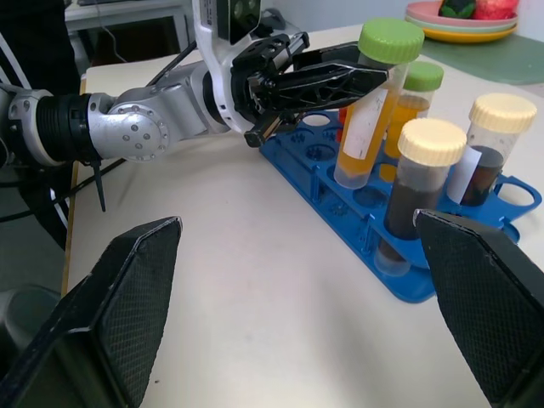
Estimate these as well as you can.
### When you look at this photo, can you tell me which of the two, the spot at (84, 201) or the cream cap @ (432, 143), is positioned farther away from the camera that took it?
The spot at (84, 201)

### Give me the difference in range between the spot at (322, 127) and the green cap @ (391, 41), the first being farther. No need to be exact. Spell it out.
Fourteen centimetres

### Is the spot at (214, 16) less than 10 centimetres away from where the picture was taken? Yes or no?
No

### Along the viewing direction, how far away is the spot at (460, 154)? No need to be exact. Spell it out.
Eighteen centimetres

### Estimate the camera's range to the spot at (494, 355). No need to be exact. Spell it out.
Seven centimetres

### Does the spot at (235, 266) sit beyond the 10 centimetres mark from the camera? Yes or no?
Yes

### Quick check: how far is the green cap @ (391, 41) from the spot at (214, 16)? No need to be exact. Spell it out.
Eleven centimetres

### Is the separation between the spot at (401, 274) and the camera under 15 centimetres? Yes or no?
No

